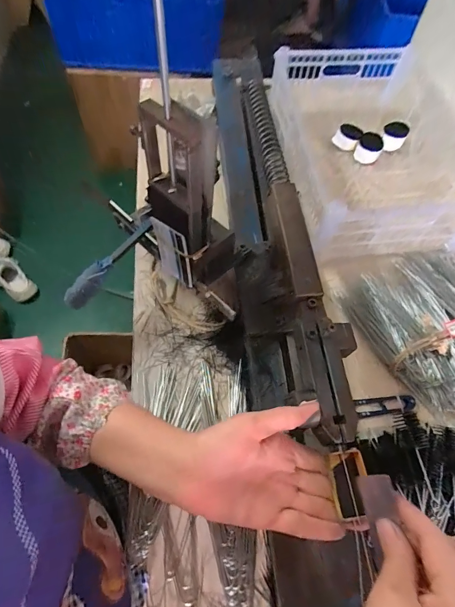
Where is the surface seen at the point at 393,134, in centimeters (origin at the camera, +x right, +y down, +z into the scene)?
(31.3, -31.3, 69.6)

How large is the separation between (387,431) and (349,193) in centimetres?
41.9

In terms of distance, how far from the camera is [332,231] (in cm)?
51.1

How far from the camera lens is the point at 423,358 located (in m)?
0.462

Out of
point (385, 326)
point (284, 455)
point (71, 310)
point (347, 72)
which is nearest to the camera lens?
point (284, 455)

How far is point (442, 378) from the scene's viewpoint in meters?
0.448

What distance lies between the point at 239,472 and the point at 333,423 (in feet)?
0.298

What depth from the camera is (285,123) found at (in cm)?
64.3

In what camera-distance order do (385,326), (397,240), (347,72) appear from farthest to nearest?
1. (347,72)
2. (397,240)
3. (385,326)

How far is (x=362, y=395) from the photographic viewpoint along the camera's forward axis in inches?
18.08

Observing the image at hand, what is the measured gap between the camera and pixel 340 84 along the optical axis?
702 mm

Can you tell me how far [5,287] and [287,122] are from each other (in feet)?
3.736

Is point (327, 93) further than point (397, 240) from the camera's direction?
Yes

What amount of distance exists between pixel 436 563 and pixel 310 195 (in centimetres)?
52.7

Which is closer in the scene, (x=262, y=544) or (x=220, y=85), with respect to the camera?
(x=262, y=544)

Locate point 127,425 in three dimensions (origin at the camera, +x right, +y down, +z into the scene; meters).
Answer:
(-0.088, 0.109, 0.281)

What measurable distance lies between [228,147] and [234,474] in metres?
0.711

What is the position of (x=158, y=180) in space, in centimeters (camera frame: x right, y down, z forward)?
(-7.2, -12.3, 36.3)

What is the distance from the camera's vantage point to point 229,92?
723mm

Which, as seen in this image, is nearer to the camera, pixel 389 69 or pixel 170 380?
pixel 170 380

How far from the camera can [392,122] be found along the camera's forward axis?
70.0 centimetres

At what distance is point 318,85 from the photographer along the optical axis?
70.0cm

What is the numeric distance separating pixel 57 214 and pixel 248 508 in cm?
132.6
